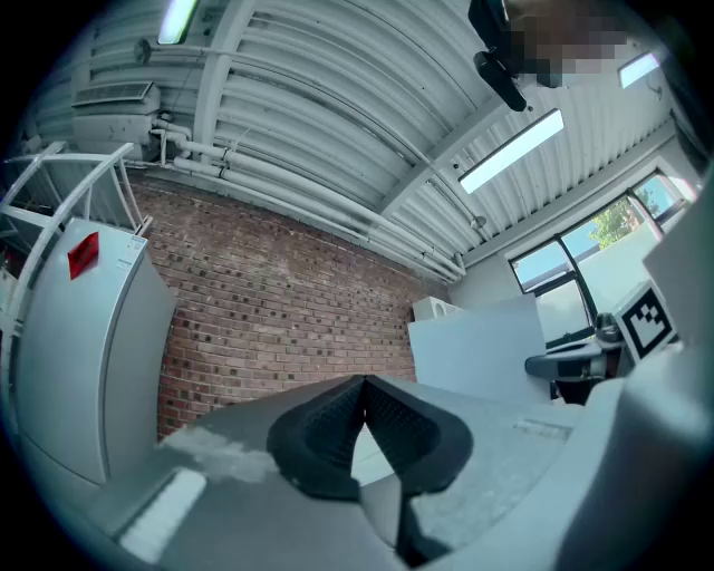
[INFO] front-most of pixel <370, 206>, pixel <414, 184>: pixel <414, 184>
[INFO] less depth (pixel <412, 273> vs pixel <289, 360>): pixel <289, 360>
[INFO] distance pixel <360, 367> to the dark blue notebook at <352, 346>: not in this picture
